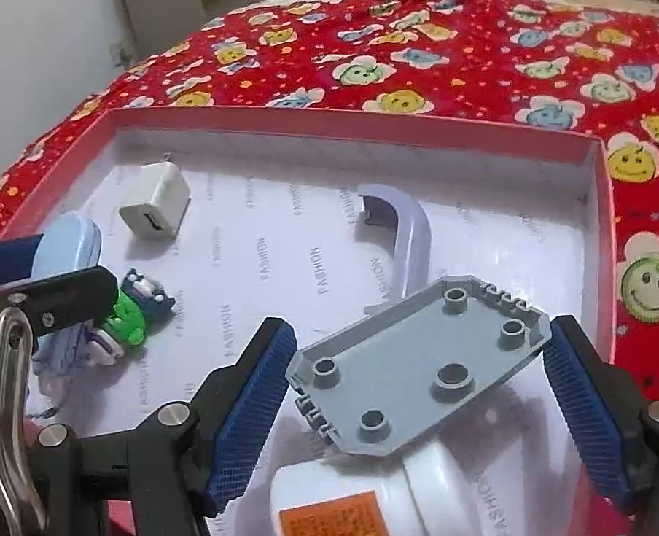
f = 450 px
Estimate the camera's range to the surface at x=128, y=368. Around 17.5 centimetres
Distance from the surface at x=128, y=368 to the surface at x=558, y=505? Around 16.6 centimetres
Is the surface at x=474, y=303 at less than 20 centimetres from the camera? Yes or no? Yes
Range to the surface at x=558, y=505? Around 10.6 centimetres
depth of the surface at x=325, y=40 Around 36.1 centimetres
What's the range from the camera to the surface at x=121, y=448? Around 7.7 centimetres
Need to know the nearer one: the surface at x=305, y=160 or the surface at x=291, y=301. The surface at x=291, y=301
